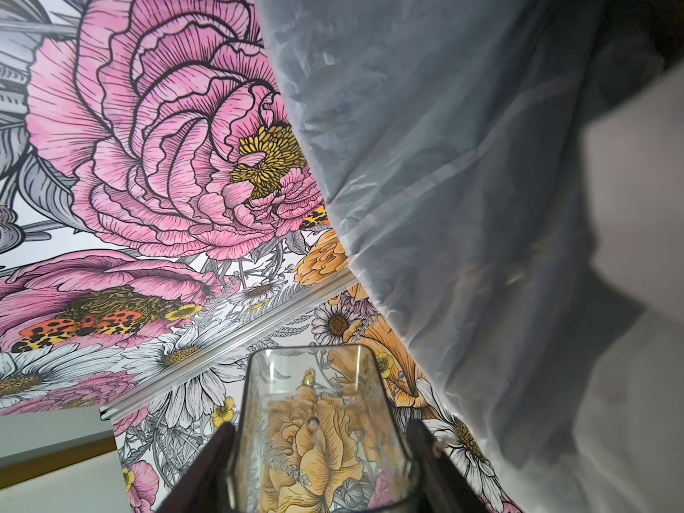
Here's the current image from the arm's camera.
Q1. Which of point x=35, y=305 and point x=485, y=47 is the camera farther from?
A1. point x=35, y=305

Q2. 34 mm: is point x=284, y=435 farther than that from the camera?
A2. Yes.

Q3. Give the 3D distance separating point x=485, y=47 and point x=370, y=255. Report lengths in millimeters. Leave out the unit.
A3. 145

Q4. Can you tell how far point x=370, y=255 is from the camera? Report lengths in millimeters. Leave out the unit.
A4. 220

